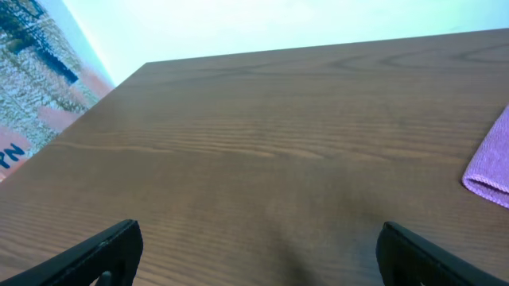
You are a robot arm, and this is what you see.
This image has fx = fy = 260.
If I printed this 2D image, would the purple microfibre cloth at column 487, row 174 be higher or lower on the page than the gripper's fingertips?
higher
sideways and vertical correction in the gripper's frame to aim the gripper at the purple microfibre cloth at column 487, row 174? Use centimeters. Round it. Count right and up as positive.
(23, -7)
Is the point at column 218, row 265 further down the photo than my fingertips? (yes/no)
yes
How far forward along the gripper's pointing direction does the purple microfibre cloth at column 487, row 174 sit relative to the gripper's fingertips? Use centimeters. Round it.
14
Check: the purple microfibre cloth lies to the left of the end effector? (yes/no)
no
